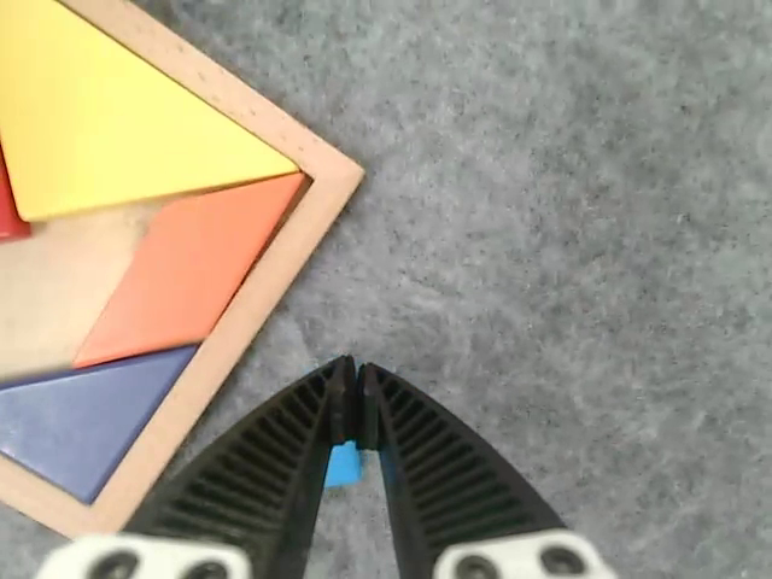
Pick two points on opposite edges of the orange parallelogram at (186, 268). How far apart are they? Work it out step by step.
Actual size: about 2.8 cm
Endpoints: (141, 239), (232, 298)
Size in pixels = sqrt((232 - 141)^2 + (298 - 239)^2) = 108 px
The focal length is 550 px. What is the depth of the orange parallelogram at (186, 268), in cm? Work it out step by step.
Distance = focal length * actual size / size in pixels = 550 * 2.8 / 108 = 14.3 cm
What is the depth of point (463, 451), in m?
0.10
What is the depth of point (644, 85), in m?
0.17
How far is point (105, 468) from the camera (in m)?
0.14
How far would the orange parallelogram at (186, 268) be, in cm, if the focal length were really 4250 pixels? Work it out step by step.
Distance = focal length * actual size / size in pixels = 4250 * 2.8 / 108 = 110.2 cm
